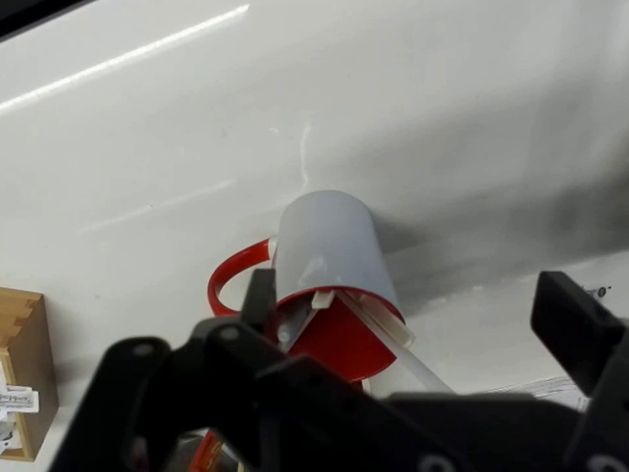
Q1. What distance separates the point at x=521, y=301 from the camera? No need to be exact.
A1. 17 inches

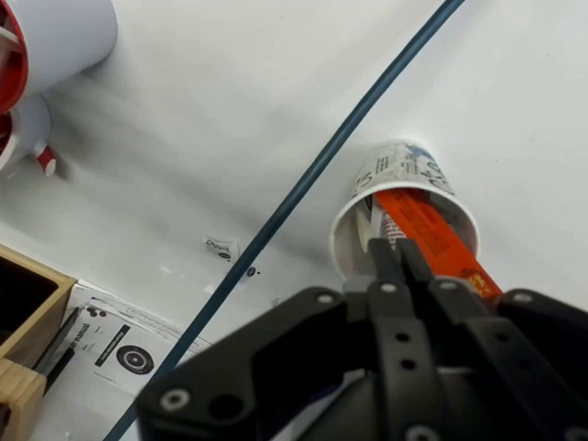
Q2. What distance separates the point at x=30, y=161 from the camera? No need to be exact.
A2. 16 inches

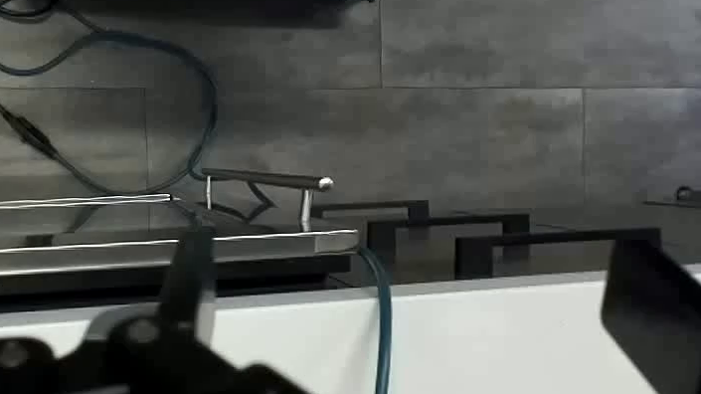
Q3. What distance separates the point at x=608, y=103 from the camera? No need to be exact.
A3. 65 inches

